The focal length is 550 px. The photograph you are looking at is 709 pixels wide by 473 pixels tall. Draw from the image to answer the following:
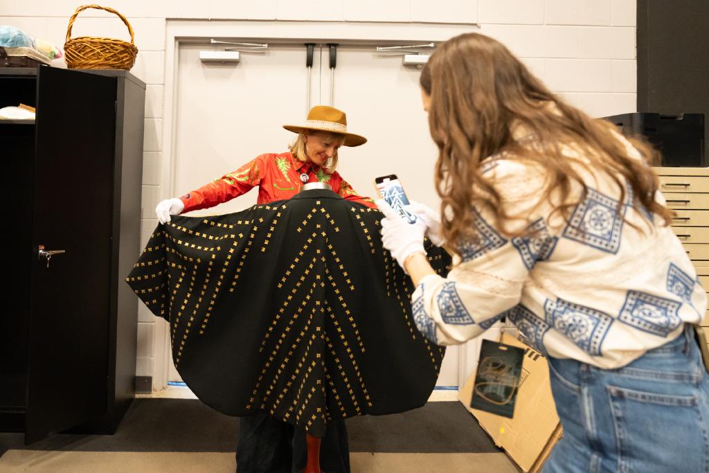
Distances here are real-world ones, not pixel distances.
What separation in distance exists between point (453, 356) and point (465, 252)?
7.59 feet

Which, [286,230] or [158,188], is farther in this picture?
[158,188]

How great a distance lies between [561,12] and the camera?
2867 millimetres

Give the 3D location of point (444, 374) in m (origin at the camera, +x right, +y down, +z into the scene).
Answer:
(0.50, 0.76, 3.03)

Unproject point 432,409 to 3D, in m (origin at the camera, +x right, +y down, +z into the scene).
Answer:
(0.40, 0.88, 2.78)

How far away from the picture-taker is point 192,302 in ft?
5.72

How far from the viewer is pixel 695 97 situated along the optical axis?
277cm

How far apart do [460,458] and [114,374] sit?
1.55 m

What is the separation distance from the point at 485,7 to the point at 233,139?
1489 mm

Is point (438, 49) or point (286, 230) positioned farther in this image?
point (286, 230)

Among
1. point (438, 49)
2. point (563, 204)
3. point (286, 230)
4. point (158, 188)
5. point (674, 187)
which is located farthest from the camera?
point (158, 188)

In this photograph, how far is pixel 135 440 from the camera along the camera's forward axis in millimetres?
2352

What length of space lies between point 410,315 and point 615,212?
105 cm

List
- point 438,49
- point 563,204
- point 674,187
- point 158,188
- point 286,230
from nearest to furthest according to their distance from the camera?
point 563,204
point 438,49
point 286,230
point 674,187
point 158,188

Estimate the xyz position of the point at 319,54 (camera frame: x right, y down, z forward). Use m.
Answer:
(-0.19, -0.97, 2.91)

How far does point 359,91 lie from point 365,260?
1.50 meters

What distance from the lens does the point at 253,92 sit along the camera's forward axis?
292 cm

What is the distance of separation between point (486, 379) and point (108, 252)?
1952mm

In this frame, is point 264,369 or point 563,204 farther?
point 264,369

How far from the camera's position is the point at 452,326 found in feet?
2.78

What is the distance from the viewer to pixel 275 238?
1.70m

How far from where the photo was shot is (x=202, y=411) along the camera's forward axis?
270 cm

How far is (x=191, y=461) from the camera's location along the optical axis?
2.18 meters
